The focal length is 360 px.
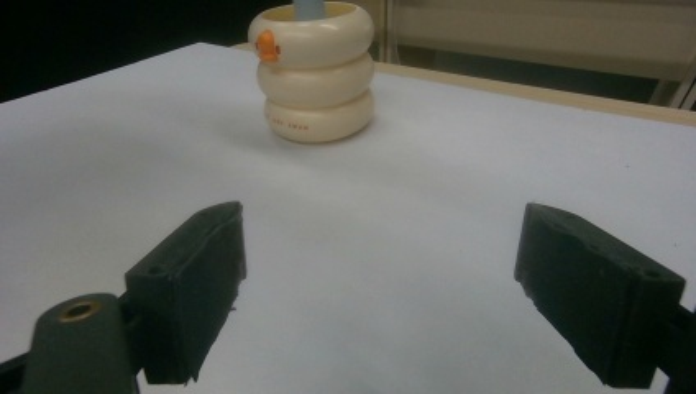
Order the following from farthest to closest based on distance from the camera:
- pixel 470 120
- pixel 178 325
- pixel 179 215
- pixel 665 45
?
pixel 665 45 > pixel 470 120 > pixel 179 215 > pixel 178 325

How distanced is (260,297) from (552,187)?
211 mm

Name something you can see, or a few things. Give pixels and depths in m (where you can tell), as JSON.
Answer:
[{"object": "blue handle", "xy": [309, 9]}, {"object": "holder", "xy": [314, 74], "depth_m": 0.277}]

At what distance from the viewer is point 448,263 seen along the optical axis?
0.204 m

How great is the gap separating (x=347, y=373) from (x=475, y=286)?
0.082 meters

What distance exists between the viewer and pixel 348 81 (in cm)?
28.8

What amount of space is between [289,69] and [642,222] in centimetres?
26.3

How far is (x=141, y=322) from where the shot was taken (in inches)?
2.48

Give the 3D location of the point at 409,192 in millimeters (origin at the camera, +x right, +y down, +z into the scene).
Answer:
(44, -2, 256)

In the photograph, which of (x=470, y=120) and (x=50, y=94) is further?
(x=50, y=94)

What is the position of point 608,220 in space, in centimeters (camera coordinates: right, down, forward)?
(16.6, 1.6, 22.5)

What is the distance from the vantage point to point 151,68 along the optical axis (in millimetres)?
510

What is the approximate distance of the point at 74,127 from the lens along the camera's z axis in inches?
14.40

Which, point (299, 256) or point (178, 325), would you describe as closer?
point (178, 325)

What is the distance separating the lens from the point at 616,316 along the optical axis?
2.61 inches

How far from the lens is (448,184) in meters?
0.262

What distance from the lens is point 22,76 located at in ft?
1.790

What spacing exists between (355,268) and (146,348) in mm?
146
